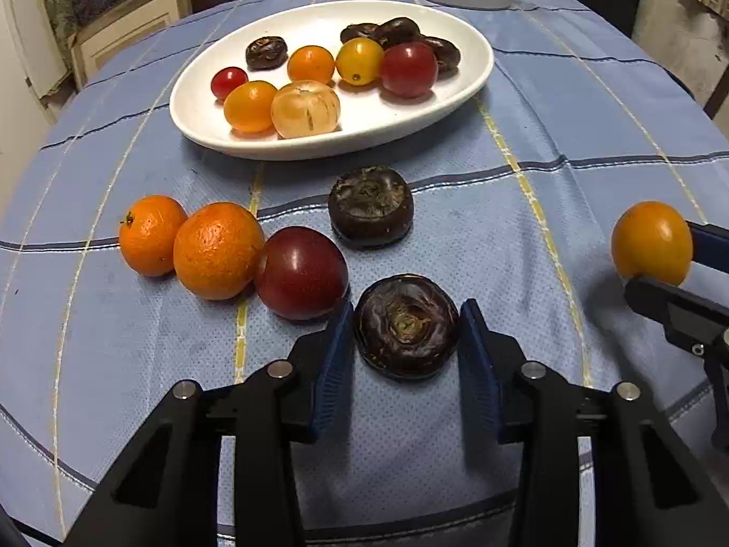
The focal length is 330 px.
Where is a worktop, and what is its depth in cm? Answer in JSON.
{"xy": [595, 134], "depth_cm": 21.3}
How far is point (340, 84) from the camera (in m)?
0.23
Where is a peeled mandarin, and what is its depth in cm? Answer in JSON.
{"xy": [305, 108], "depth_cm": 16.1}
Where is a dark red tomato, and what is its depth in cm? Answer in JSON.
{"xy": [300, 274], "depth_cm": 11.7}
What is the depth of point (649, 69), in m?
0.28
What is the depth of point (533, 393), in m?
0.07
